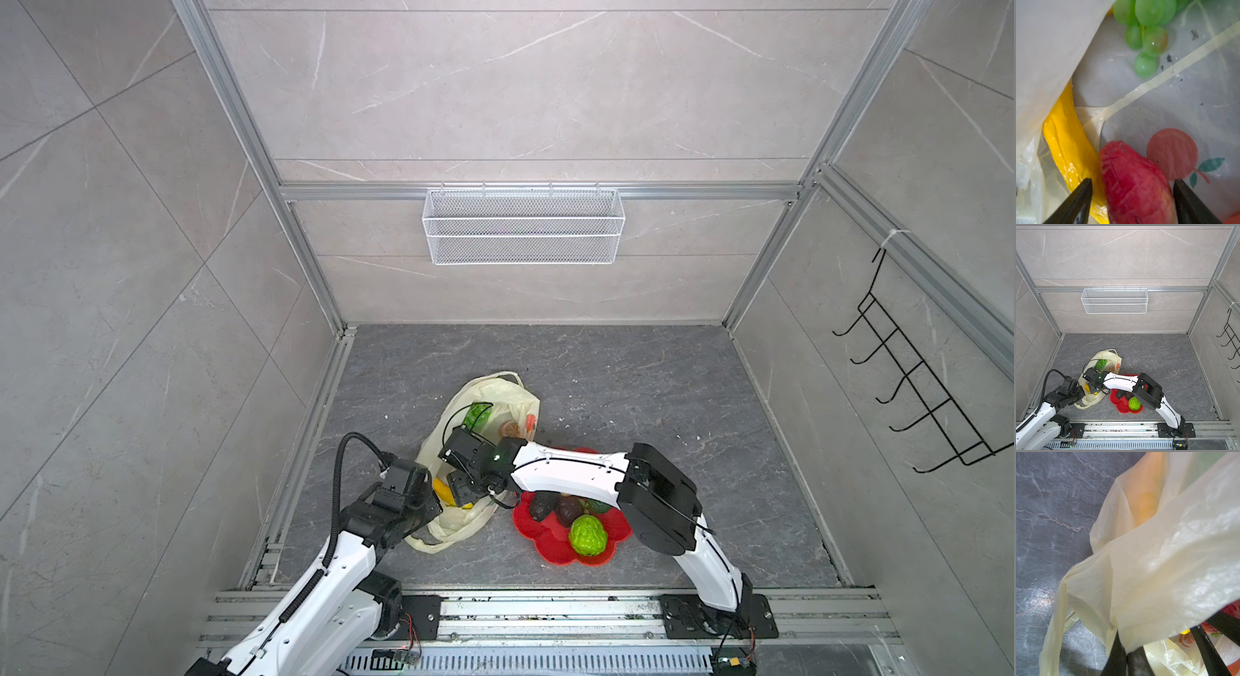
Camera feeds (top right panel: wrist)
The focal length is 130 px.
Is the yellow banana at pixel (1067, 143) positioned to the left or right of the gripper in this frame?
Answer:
left
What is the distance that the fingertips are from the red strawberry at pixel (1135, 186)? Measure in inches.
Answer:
0.7 in
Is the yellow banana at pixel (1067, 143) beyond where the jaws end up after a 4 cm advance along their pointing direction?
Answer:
no
